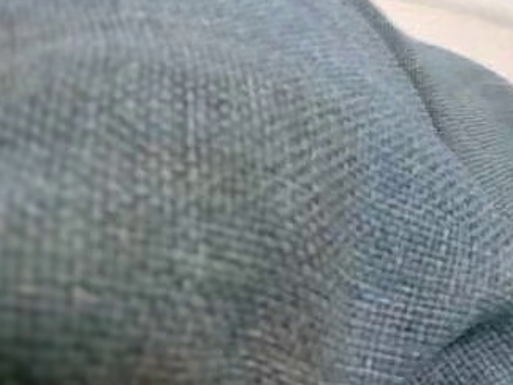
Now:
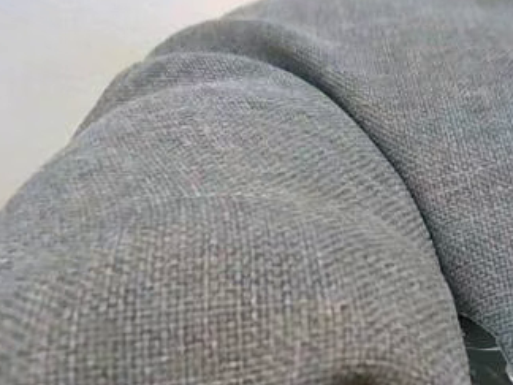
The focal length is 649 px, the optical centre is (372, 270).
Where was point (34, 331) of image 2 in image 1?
moved
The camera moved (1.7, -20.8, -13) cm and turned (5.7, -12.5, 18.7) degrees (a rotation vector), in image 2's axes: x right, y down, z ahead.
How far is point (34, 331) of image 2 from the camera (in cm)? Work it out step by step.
Match in image 1: it moved, so can't triangulate
Depth by eye ≈ 5.9 cm
